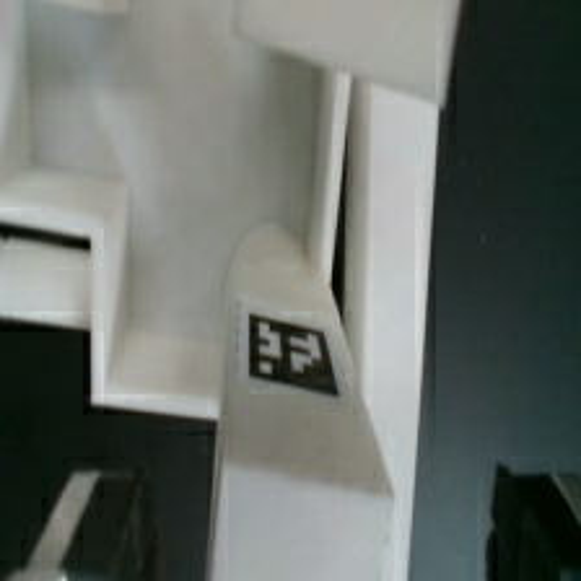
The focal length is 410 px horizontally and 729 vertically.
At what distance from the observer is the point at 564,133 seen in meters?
0.157

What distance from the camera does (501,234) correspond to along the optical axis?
0.163m

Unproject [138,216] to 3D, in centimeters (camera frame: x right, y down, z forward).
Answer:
(-5.5, -1.4, 14.5)

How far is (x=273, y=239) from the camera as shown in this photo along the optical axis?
15.0 centimetres

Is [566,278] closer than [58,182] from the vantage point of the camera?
No

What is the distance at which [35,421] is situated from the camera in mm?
156

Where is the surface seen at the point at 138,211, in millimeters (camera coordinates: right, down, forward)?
(-55, -15, 145)

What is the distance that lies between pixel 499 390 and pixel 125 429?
0.507 ft

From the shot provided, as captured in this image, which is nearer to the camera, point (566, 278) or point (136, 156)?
point (136, 156)

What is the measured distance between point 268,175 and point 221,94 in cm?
2.2

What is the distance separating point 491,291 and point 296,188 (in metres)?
0.084

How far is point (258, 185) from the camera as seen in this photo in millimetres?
147

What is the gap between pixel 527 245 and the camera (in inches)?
6.49

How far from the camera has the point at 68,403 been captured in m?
0.156

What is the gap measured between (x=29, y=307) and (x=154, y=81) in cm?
5.7

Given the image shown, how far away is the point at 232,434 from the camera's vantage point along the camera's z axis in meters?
0.082

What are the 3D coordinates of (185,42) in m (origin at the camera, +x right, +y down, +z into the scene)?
(-0.036, -0.045, 0.135)

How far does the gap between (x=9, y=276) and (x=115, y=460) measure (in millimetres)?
55

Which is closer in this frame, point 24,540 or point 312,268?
point 312,268

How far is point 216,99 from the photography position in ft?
0.459

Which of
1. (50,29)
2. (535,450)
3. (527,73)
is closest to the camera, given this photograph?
(50,29)

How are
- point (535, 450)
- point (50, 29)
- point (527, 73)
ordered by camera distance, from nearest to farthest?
point (50, 29) < point (527, 73) < point (535, 450)

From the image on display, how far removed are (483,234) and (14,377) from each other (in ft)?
0.591
